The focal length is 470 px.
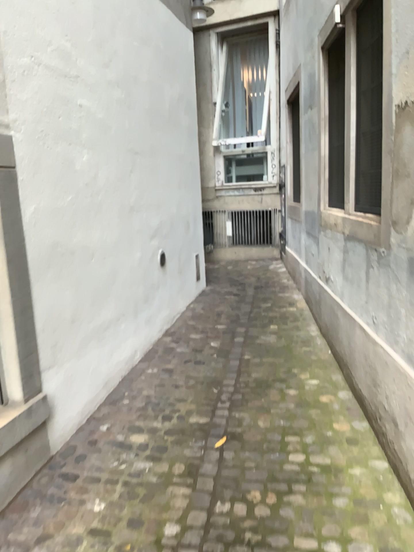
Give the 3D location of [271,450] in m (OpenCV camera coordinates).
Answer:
(0.35, 0.97, 2.49)

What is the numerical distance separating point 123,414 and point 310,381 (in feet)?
4.19

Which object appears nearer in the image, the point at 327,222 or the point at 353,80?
the point at 353,80

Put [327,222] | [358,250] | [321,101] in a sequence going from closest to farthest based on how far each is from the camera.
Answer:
[358,250]
[327,222]
[321,101]

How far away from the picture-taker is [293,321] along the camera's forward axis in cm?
437

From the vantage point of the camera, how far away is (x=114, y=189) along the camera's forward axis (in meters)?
3.32

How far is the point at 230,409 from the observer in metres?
2.92

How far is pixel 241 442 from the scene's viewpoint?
2.58 meters

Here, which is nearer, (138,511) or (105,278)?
(138,511)

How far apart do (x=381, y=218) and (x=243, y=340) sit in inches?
76.7

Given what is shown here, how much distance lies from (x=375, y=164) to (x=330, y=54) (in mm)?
1409

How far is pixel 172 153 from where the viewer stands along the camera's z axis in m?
4.64

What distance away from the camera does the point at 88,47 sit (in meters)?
2.95

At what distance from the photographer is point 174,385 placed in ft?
10.7

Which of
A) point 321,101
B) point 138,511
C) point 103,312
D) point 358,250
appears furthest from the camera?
point 321,101

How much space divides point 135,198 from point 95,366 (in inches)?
54.1

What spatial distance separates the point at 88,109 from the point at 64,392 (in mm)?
1745

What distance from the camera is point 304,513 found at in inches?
80.4

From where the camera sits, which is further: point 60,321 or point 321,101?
point 321,101

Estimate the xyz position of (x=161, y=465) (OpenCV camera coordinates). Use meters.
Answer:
(-0.23, 1.02, 2.42)

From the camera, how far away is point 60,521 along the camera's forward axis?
206cm

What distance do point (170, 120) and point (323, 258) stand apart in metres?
2.03

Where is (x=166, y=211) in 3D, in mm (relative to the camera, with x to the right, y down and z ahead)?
(-380, -555, 4410)
